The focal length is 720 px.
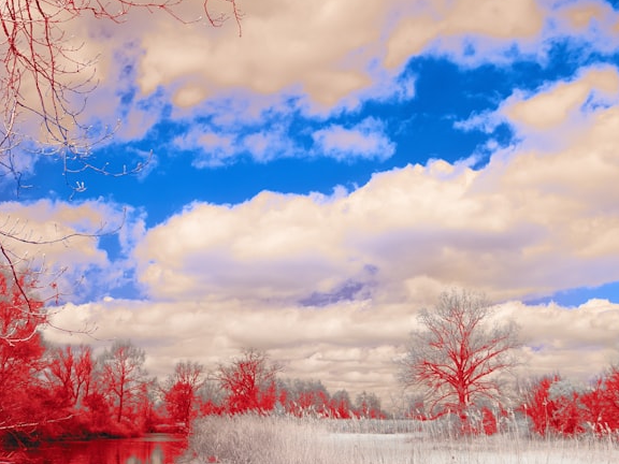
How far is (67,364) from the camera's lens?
37888mm

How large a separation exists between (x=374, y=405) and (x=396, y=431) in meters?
26.4

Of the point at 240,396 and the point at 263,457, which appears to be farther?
the point at 240,396

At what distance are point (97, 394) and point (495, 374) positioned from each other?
23.6 metres

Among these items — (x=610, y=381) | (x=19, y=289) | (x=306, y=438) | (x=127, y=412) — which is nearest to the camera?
(x=19, y=289)

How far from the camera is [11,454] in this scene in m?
19.2

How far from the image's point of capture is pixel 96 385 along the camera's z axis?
43884 mm

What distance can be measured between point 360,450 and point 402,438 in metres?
10.0

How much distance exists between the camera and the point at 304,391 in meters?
62.6

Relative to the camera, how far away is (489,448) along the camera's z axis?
60.0 ft

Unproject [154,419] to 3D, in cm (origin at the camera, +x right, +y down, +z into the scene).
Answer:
(-1185, 1429, 5407)

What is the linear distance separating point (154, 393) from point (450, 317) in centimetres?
2530

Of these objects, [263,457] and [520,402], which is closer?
[263,457]

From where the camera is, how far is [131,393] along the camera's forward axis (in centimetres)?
4779

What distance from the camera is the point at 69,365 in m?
36.6

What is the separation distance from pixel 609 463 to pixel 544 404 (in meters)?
12.3

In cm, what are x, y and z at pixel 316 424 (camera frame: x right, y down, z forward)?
(16, 495, 1854)

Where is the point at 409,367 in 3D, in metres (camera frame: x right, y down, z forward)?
(4.76, 6.52, 34.94)

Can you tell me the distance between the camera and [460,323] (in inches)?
1391

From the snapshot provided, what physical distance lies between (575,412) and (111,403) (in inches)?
1177

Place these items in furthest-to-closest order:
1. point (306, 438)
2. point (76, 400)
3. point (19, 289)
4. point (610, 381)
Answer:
point (76, 400) > point (610, 381) > point (306, 438) > point (19, 289)

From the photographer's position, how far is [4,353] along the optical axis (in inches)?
929

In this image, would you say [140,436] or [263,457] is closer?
[263,457]
